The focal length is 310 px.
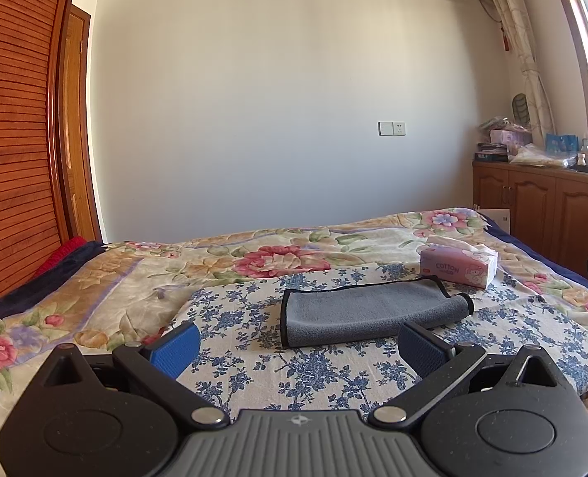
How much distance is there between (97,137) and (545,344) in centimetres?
230.3

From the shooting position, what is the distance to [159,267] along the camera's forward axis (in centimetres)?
84.4

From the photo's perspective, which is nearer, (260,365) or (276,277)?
(260,365)

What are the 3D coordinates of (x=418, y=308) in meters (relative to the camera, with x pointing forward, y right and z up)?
(0.463, 0.202, -0.112)

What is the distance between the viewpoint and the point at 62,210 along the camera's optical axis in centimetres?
81.1

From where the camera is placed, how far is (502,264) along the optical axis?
661mm

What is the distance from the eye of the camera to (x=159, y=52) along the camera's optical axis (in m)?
1.555

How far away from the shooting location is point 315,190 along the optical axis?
1824 millimetres

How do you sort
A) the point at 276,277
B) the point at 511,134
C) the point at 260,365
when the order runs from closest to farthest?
the point at 260,365, the point at 276,277, the point at 511,134

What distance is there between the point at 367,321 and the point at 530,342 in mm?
253

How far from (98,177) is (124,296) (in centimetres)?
152.7

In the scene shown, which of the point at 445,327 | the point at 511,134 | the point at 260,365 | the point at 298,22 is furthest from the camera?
the point at 298,22

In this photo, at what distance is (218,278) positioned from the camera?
2.522 ft

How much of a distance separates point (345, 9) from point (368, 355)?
1.992 metres

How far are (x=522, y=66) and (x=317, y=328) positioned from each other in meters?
1.998

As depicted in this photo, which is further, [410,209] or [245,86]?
[410,209]

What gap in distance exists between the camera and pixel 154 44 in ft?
5.038

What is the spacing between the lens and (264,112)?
5.570 ft

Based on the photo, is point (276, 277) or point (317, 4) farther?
point (317, 4)

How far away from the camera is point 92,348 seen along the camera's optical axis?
1.469 feet

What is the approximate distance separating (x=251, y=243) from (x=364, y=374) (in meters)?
0.722

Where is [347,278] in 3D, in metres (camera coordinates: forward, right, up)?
(0.654, 0.114, -0.085)

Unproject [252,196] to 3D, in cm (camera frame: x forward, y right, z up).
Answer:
(182.1, -24.4, 25.2)
